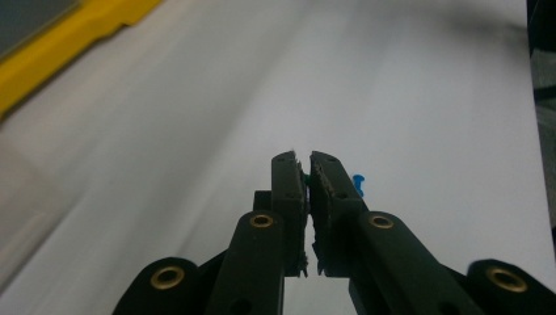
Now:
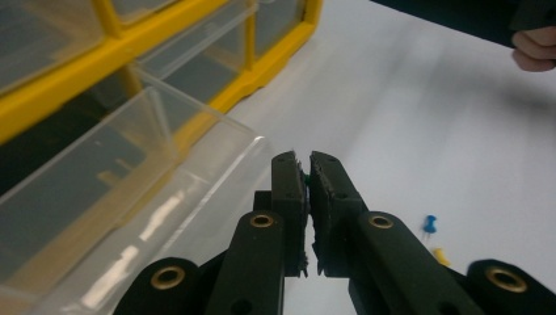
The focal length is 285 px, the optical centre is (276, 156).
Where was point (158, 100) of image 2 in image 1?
out of view
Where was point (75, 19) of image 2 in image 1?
out of view
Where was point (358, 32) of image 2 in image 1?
out of view
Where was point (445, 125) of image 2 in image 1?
[377, 59]
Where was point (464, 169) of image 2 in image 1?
[400, 112]
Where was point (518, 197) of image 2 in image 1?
[464, 140]
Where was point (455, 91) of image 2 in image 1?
[391, 17]
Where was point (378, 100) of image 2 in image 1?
[293, 33]
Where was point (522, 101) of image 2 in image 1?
[468, 26]
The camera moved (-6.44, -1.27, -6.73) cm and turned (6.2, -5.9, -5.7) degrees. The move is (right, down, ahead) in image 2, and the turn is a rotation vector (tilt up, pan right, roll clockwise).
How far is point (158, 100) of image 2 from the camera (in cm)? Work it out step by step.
Match in image 1: out of view, so can't triangulate
Depth ≈ 16.2 cm
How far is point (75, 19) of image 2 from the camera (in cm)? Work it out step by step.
Match in image 1: out of view, so can't triangulate
Depth ≈ 12.7 cm
